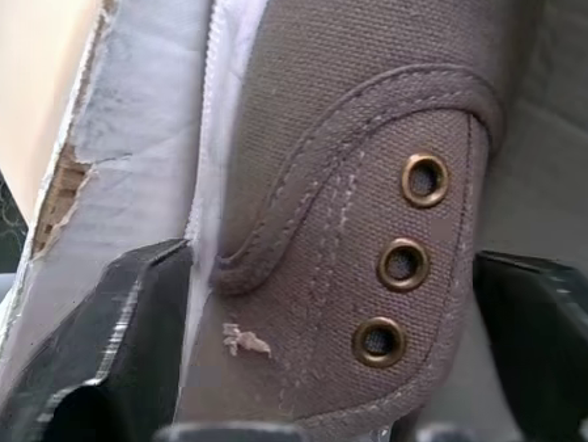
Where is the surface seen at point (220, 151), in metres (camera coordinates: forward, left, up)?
(0.104, 0.015, 0.014)

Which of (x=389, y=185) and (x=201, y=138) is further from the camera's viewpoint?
(x=201, y=138)

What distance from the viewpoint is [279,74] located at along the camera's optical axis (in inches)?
3.57

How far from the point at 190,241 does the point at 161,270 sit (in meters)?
0.022

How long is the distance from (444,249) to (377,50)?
0.109 ft

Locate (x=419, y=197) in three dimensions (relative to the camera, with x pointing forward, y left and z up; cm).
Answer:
(8.2, -2.0, 0.4)

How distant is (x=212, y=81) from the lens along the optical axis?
0.109 metres

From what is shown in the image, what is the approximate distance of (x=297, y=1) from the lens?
9.0cm

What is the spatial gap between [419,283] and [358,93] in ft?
0.104

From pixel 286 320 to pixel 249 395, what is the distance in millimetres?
18

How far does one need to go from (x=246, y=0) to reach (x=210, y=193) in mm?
38

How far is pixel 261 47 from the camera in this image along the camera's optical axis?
9.6 centimetres

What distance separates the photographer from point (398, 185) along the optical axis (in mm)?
82

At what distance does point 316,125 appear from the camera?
0.274ft

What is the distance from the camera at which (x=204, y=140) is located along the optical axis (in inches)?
4.34

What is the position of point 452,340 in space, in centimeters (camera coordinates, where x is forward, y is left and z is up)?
(8.3, -2.6, -1.9)

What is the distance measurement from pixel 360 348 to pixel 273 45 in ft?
0.180

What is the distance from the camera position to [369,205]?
0.269ft

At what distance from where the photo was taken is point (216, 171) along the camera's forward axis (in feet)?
0.341

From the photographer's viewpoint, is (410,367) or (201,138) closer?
(410,367)
